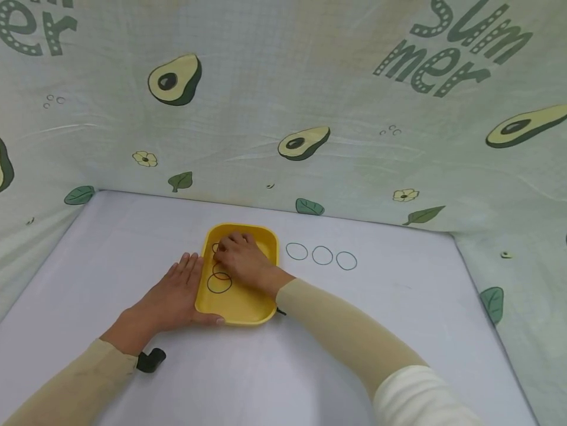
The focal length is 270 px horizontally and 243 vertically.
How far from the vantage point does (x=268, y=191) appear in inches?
27.21

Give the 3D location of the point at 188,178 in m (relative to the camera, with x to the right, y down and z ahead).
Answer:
(-0.236, -0.096, 0.647)

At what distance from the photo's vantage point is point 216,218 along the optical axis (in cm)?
72.6

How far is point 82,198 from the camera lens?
62.4cm

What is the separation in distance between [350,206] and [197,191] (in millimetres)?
403

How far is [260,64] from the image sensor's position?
42.5cm

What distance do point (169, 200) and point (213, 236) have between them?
22.1 centimetres

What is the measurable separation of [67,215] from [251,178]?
1.491 feet

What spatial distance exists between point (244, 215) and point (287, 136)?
0.971 feet

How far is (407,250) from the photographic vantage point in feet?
2.404

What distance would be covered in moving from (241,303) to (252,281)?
8.1cm

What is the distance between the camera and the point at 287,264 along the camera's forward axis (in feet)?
2.139

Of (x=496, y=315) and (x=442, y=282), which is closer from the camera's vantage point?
(x=496, y=315)

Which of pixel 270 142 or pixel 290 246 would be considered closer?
pixel 270 142

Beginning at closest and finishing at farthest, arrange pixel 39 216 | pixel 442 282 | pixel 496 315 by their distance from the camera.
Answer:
pixel 39 216
pixel 496 315
pixel 442 282

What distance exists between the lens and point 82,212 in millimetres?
632

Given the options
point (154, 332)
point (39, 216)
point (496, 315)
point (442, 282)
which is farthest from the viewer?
point (442, 282)

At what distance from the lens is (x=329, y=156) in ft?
1.936

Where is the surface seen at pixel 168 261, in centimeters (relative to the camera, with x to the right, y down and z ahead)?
(-28.5, 13.4, 63.9)

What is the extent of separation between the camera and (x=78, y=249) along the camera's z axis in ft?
1.894

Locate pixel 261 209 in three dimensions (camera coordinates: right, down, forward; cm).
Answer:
(-6.2, -1.0, 76.4)

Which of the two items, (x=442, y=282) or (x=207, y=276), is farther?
(x=442, y=282)

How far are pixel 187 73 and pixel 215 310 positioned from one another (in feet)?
1.594
